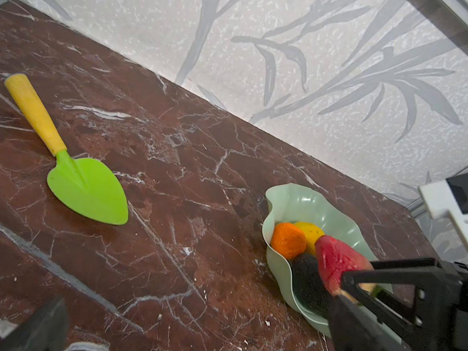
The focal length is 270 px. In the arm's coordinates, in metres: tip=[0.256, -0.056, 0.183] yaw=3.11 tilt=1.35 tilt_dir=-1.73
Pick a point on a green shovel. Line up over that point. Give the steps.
Green shovel: pixel (84, 184)
Spot straight below the gripper: below the image
Offset right in the image ≈ -0.047 m
Offset up in the image ≈ 0.180 m
Image right, in the arm's axes = (cos(yaw), sin(yaw)) = (cos(3.11), sin(3.11)) = (-1.000, 0.032)
Image up, in the arm's axes = (-sin(yaw), cos(yaw)) = (-0.032, -1.000)
Move = offset right × image right + offset up × image up = -0.047 × (-1.000, 0.032) + 0.180 × (-0.032, -1.000) = (0.041, -0.182) m
Goal = tip + move = (0.256, -0.056) + (0.041, -0.182) = (0.297, -0.238) m
Length of the move = √(0.041² + (-0.182)²) = 0.187 m
Already lined up (within 0.02 m)? 0.187 ≥ 0.02, so no
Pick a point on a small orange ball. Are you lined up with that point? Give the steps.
Small orange ball: pixel (288, 239)
Spot straight below the gripper: below the image
Offset right in the image ≈ 0.228 m
Offset up in the image ≈ 0.175 m
Image right, in the arm's axes = (cos(yaw), sin(yaw)) = (cos(3.11), sin(3.11)) = (-1.000, 0.032)
Image up, in the arm's axes = (-sin(yaw), cos(yaw)) = (-0.032, -1.000)
Move = offset right × image right + offset up × image up = 0.228 × (-1.000, 0.032) + 0.175 × (-0.032, -1.000) = (-0.234, -0.168) m
Goal = tip + move = (0.256, -0.056) + (-0.234, -0.168) = (0.022, -0.224) m
Length of the move = √((-0.234)² + (-0.168)²) = 0.288 m
Lined up (within 0.02 m)? 0.288 ≥ 0.02, so no
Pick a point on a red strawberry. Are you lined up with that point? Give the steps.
Red strawberry: pixel (339, 260)
Spot straight below the gripper: below the image
Offset right in the image ≈ 0.229 m
Offset up in the image ≈ 0.118 m
Image right, in the arm's axes = (cos(yaw), sin(yaw)) = (cos(3.11), sin(3.11)) = (-1.000, 0.032)
Image up, in the arm's axes = (-sin(yaw), cos(yaw)) = (-0.032, -1.000)
Move = offset right × image right + offset up × image up = 0.229 × (-1.000, 0.032) + 0.118 × (-0.032, -1.000) = (-0.233, -0.111) m
Goal = tip + move = (0.256, -0.056) + (-0.233, -0.111) = (0.023, -0.167) m
Length of the move = √((-0.233)² + (-0.111)²) = 0.258 m
Lined up (within 0.02 m)? 0.258 ≥ 0.02, so no
